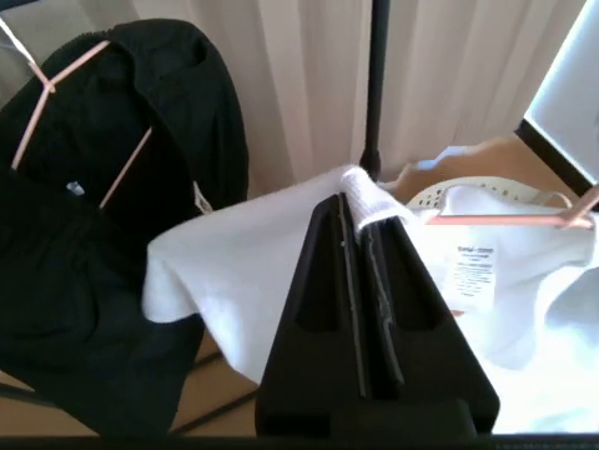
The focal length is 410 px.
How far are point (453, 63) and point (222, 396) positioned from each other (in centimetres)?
115.6

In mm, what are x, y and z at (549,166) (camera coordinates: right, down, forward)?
(895, -207, 1383)

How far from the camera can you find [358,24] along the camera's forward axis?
81.2cm

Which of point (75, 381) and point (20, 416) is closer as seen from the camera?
point (75, 381)

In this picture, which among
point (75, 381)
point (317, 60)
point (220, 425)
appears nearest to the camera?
point (75, 381)

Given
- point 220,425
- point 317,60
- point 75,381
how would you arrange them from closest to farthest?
point 75,381 → point 317,60 → point 220,425

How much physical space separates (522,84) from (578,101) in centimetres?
17.1

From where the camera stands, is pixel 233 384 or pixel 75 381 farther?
pixel 233 384

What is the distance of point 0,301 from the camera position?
0.347m

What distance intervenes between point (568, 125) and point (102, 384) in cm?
143.3

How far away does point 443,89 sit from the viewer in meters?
1.093

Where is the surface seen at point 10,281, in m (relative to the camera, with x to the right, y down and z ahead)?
(-0.243, 0.048, 0.350)

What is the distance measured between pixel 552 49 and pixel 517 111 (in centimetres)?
26.6

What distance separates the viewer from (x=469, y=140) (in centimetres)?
140.6

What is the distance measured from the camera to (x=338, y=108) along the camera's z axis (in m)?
1.023

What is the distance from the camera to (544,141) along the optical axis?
1.361m

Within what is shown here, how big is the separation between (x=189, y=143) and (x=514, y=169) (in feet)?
4.259

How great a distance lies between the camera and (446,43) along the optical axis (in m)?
0.944

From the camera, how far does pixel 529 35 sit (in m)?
1.039

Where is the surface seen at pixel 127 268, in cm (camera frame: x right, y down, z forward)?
(-18.2, 4.6, 44.0)

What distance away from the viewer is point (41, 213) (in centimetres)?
35.4

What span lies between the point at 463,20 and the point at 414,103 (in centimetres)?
24.6

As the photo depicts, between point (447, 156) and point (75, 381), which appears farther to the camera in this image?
point (447, 156)
